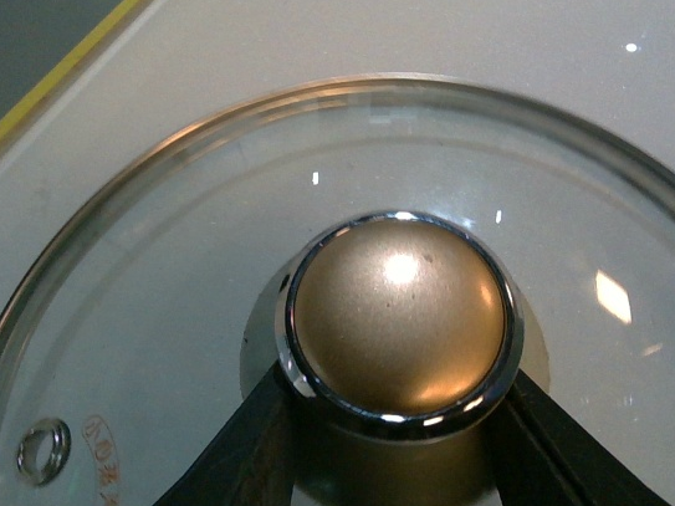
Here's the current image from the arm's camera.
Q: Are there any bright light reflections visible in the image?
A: Yes, several bright reflections.
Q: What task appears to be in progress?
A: A gripper appears to be grasping or releasing a glass lid by its knob.
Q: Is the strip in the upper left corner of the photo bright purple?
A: No, it is yellow.
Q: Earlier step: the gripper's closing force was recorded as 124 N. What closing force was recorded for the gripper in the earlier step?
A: 124 N
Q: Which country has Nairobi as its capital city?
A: Nairobi is the capital city of Kenya.
Q: Give me the range from the camera to the lid knob @ (399, 311). Give it in cm.
A: 8.4 cm
